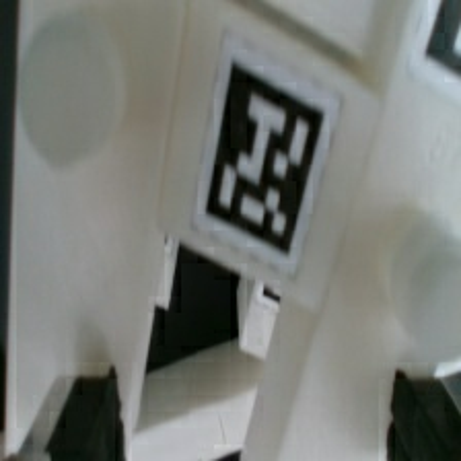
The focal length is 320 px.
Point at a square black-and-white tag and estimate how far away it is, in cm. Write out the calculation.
Location: (268, 147)
Opposite edges: (209, 141), (322, 169)
Apparent span = sqrt((322 - 209)**2 + (169 - 141)**2) = 116 px
Real span ~ 2.4 cm
Depth = focal length * real span / apparent span = 320 * 2.4 / 116 = 6.6 cm
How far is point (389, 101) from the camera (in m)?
0.07
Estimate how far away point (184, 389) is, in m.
0.18
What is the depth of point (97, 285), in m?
0.07
